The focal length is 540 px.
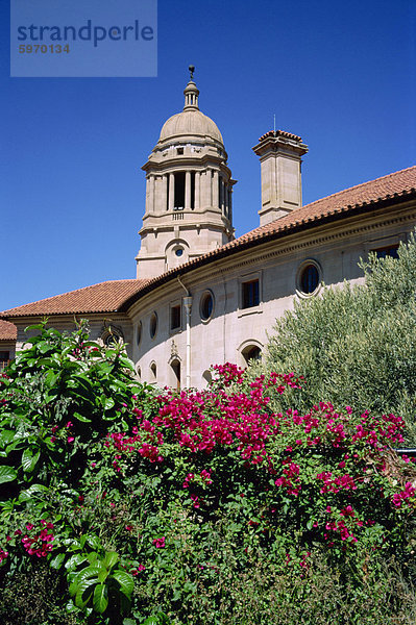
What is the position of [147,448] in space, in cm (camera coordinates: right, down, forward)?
(-65, 147, 586)

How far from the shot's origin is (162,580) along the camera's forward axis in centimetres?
541

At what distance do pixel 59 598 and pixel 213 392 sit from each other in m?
3.43

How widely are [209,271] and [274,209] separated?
551cm

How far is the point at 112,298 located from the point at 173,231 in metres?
9.53

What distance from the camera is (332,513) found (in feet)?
18.9

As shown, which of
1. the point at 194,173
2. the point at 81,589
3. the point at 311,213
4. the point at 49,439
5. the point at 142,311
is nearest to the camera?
the point at 81,589

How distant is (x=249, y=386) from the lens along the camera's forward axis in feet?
25.2

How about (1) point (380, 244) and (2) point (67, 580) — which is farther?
(1) point (380, 244)

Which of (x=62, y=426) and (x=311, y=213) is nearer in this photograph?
(x=62, y=426)

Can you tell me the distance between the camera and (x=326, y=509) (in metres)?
5.77

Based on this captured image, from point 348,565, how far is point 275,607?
0.96 metres

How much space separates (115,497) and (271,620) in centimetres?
203

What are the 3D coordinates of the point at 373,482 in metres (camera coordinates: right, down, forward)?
(1.90, 1.95, 6.20)

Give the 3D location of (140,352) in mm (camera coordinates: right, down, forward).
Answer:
(-3845, 2278, 30719)

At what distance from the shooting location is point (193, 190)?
1757 inches

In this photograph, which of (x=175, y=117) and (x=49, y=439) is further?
(x=175, y=117)

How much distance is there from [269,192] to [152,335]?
30.4 ft

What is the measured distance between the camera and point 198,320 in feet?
75.2

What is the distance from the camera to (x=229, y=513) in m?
5.88

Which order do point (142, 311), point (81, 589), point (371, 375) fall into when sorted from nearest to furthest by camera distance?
point (81, 589), point (371, 375), point (142, 311)

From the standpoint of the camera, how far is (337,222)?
16484mm

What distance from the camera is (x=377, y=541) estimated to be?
19.7ft
